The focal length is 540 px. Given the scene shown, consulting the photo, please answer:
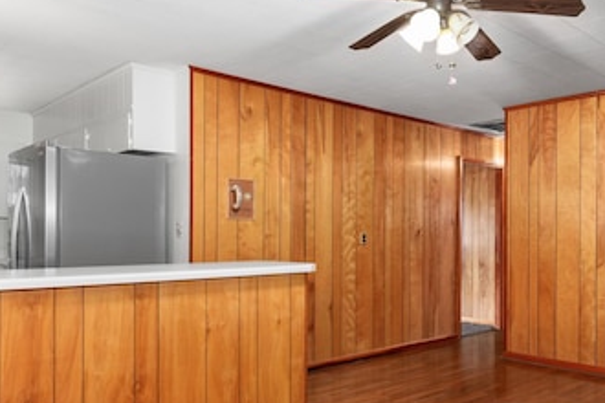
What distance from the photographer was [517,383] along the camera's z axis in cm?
409

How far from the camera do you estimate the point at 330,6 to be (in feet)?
9.86

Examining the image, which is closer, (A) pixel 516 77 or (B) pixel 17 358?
(B) pixel 17 358

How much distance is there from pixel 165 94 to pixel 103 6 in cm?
126

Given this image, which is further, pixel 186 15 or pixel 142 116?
pixel 142 116

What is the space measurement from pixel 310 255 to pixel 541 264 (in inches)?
84.1

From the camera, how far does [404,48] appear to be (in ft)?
11.7

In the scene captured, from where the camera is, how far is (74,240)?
13.2ft

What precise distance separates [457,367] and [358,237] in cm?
154

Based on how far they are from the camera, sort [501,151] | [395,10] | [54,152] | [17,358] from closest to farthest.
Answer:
1. [17,358]
2. [395,10]
3. [54,152]
4. [501,151]

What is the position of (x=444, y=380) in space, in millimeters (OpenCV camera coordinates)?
(1183, 1490, 4311)

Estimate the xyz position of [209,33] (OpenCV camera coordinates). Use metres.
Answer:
(-0.53, -1.02, 3.61)

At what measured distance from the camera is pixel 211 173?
444 cm

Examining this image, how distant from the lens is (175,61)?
4.24 meters

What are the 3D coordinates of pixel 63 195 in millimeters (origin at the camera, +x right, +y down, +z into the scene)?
(-1516, -27, 3994)

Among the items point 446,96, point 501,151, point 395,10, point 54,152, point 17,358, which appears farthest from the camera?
point 501,151

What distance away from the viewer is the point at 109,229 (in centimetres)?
418

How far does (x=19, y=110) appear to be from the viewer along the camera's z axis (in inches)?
250

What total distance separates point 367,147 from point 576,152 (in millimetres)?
1974

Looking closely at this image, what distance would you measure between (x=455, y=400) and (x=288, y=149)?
250 centimetres

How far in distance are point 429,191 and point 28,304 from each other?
14.0ft

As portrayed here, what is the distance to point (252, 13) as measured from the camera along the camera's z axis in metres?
3.22

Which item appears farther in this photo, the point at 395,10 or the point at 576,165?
the point at 576,165
